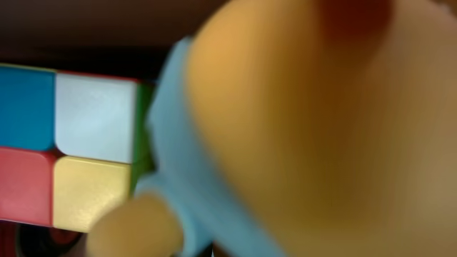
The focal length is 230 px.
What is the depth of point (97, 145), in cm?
7.1
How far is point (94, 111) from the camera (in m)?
0.069
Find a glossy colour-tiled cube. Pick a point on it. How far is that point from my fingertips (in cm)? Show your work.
Where the fingertips would meet: at (225, 212), depth ≈ 9.5 cm
Glossy colour-tiled cube: at (96, 99), depth ≈ 6.9 cm
Ahead = object depth − fingertip depth = 6.9 − 9.5 = -2.6 cm
Right of the fingertips ≈ -3.9 cm
Down from the fingertips ≈ -4.3 cm
Distance = √(ahead² + right² + down²) = √((-2.6)² + (-3.9)² + (-4.3)²) = 6.4 cm
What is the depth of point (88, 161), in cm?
7.2
